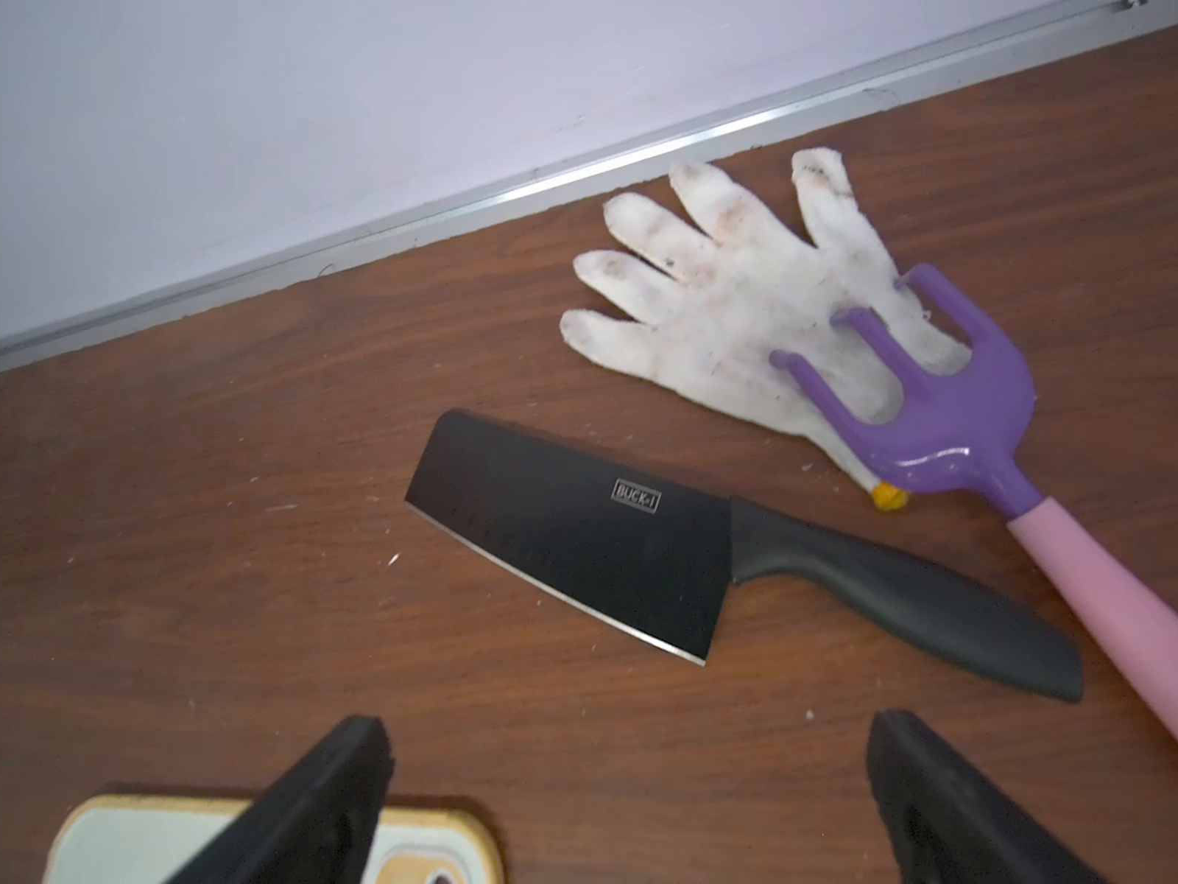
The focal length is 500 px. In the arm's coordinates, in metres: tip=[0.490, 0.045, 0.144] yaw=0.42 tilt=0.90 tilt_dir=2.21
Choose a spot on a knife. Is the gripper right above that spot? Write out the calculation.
Knife: pixel (637, 547)
Where the gripper would land: (689, 697)
Offset right in the image ~ -0.020 m
Offset up in the image ~ 0.058 m
Image right, in the arm's axes = (cos(yaw), sin(yaw)) = (cos(0.42), sin(0.42)) = (0.913, 0.408)
Image up, in the arm's axes = (-sin(yaw), cos(yaw)) = (-0.408, 0.913)
Move = offset right * image right + offset up * image up = -0.020 * (0.913, 0.408) + 0.058 * (-0.408, 0.913) = (-0.042, 0.045) m
Goal = tip + move = (0.490, 0.045) + (-0.042, 0.045) = (0.448, 0.090) m
Distance to move = sqrt((-0.042)**2 + 0.045**2) = 0.062 m
Lined up (within 0.02 m)? 0.062 >= 0.02, so no
